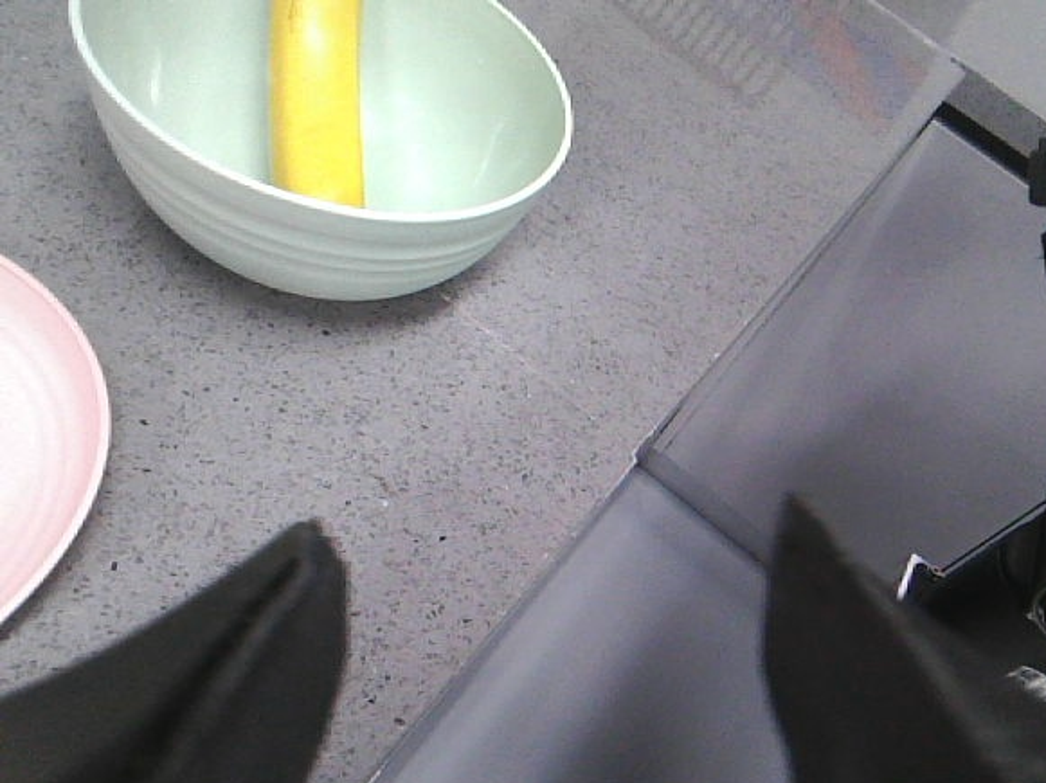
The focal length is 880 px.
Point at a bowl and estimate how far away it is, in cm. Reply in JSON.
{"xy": [465, 107], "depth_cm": 44.2}
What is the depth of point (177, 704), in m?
0.07
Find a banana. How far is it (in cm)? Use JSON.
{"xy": [314, 58], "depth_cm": 39.0}
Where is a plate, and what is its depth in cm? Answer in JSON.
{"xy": [54, 395], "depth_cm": 31.5}
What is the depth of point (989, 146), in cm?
89.7
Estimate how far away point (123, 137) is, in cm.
30.8
